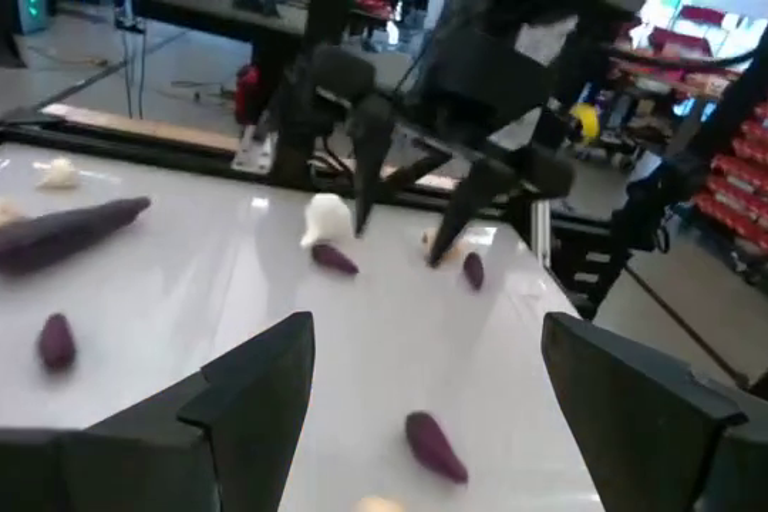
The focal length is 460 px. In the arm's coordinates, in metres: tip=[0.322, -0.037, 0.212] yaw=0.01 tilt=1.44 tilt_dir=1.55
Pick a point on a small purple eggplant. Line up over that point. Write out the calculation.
Small purple eggplant: pixel (430, 445)
Going straight down, the gripper lands: below the image
Error right in the image ~ 0.063 m
Error up in the image ~ 0.141 m
Image right, in the arm's axes = (cos(yaw), sin(yaw)) = (cos(0.01), sin(0.01)) = (1.000, 0.010)
Image up, in the arm's axes = (-sin(yaw), cos(yaw)) = (-0.010, 1.000)
Move = error right * image right + error up * image up = 0.063 * (1.000, 0.010) + 0.141 * (-0.010, 1.000) = (0.062, 0.142) m
New position = tip + move = (0.322, -0.037) + (0.062, 0.142) = (0.384, 0.105) m
Distance to move = sqrt(0.062**2 + 0.142**2) = 0.155 m
Lined up to begin with (within 0.02 m)? 0.155 >= 0.02, so no
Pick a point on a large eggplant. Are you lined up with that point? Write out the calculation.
Large eggplant: pixel (34, 242)
Going straight down, the gripper lands: below the image
Error right in the image ~ -0.282 m
Error up in the image ~ 0.263 m
Image right, in the arm's axes = (cos(yaw), sin(yaw)) = (cos(0.01), sin(0.01)) = (1.000, 0.010)
Image up, in the arm's axes = (-sin(yaw), cos(yaw)) = (-0.010, 1.000)
Move = error right * image right + error up * image up = -0.282 * (1.000, 0.010) + 0.263 * (-0.010, 1.000) = (-0.285, 0.260) m
New position = tip + move = (0.322, -0.037) + (-0.285, 0.260) = (0.037, 0.223) m
Distance to move = sqrt((-0.285)**2 + 0.260**2) = 0.386 m
Lined up (within 0.02 m)? 0.386 >= 0.02, so no
